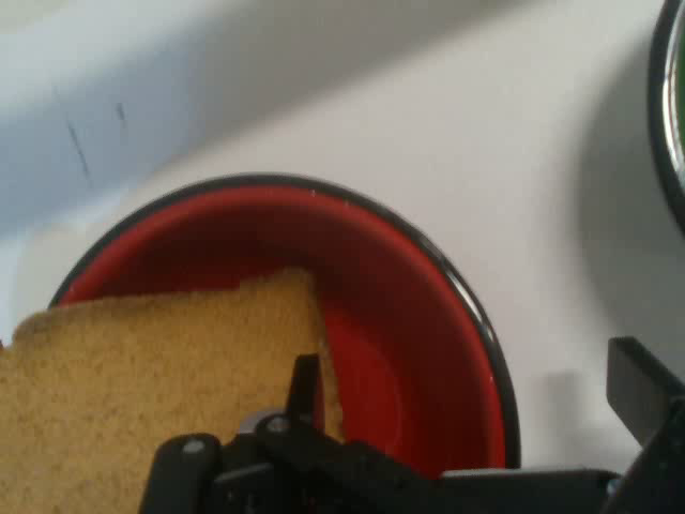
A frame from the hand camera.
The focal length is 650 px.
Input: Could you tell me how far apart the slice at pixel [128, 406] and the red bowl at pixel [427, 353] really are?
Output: The distance is about 9.5 cm.
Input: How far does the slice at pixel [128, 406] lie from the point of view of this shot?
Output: It's 18.6 cm away.
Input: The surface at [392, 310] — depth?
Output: 21.9 cm.
